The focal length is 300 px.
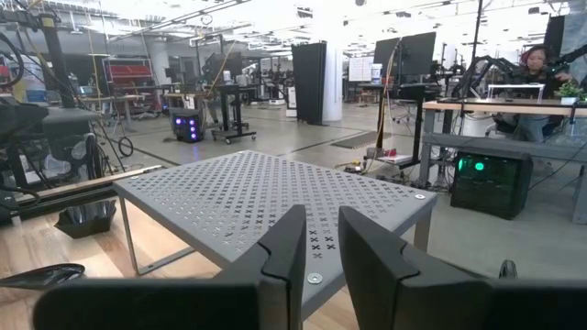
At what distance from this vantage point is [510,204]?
7.663 ft

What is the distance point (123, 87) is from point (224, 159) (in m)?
5.79

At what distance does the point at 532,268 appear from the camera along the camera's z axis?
1.77 m

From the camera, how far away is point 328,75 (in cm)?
603.4

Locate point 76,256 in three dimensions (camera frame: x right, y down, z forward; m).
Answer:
(-0.333, 0.138, 0.453)

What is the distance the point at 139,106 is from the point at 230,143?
6.321 ft

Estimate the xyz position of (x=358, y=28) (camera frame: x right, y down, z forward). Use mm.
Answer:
(1234, -2626, 5668)

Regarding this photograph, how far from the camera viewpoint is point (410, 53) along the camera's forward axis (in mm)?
3146

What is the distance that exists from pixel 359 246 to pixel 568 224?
3.06m

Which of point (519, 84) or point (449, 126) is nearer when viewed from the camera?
point (519, 84)

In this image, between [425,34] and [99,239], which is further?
[425,34]

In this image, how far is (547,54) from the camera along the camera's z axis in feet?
7.44

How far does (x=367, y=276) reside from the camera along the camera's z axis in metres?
0.08

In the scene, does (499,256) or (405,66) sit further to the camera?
(405,66)

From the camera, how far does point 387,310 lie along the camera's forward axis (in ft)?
0.21

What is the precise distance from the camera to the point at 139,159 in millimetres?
4564

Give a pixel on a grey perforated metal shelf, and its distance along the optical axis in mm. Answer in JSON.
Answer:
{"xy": [267, 196], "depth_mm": 309}

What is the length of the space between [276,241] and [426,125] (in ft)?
10.60
